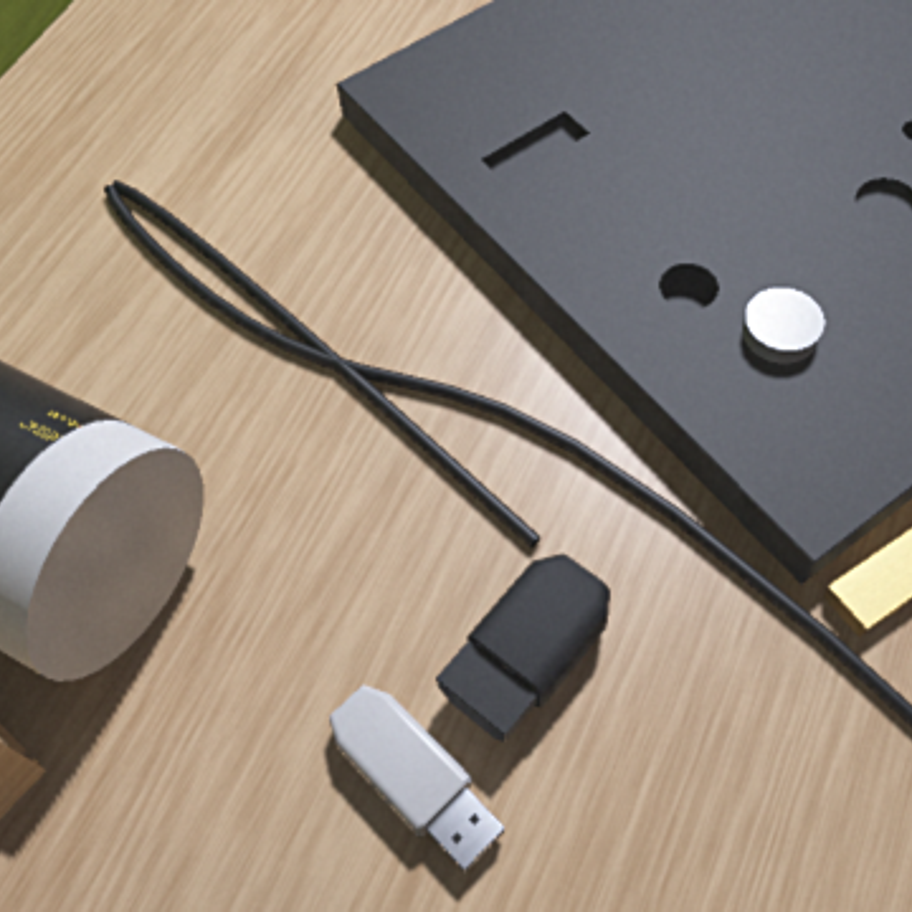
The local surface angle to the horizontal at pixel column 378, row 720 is 1°.
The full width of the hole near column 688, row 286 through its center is 1.6 cm.
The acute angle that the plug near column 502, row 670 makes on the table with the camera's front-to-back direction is 45°.
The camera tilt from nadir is 29°.
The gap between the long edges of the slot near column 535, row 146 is 1.2 cm.
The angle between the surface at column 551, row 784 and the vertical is 90°.
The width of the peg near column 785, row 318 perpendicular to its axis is 1.9 cm.
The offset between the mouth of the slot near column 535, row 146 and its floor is 0.4 cm.
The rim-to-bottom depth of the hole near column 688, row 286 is 0.8 cm.
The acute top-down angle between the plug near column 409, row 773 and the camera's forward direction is 39°.
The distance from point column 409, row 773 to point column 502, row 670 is 3.0 cm.
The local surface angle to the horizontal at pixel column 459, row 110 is 0°.
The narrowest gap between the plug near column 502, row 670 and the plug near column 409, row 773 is 0.9 cm.
